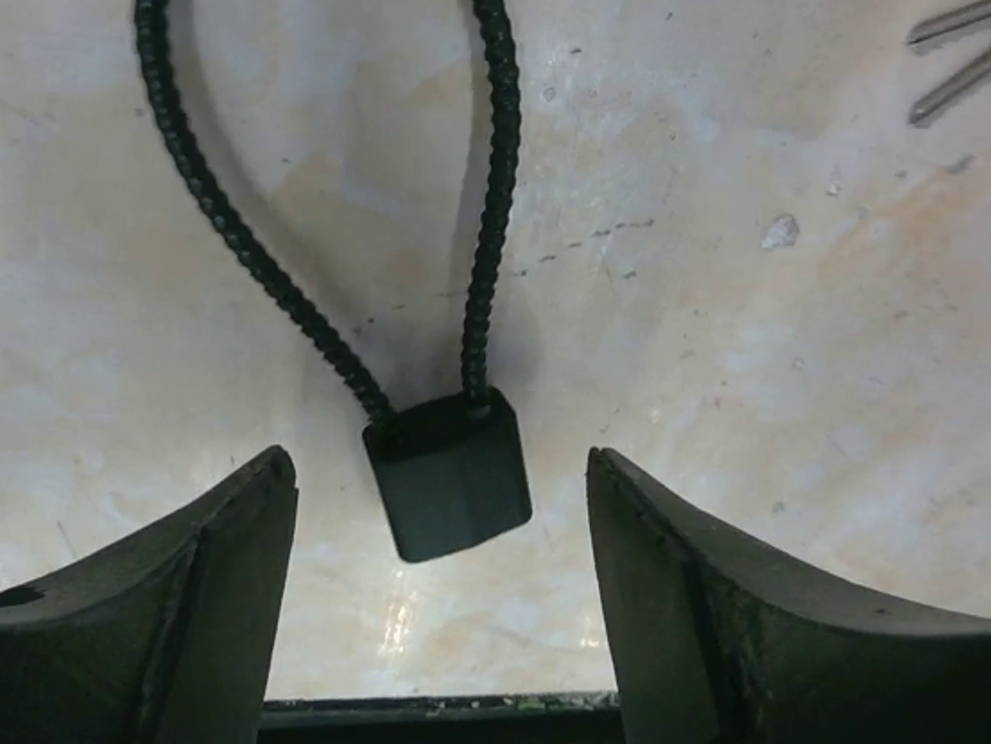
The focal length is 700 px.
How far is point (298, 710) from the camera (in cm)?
21.7
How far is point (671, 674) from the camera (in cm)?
9.7
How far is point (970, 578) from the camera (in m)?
0.247
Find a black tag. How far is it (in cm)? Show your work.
Position in the image: (450, 474)
Edges: (431, 401), (475, 545)
Apparent size = sqrt((475 - 431)**2 + (545 - 401)**2) = 151 px
True size ~ 3.5 cm
Distance = focal length * true size / apparent size = 700 * 3.5 / 151 = 16.2 cm
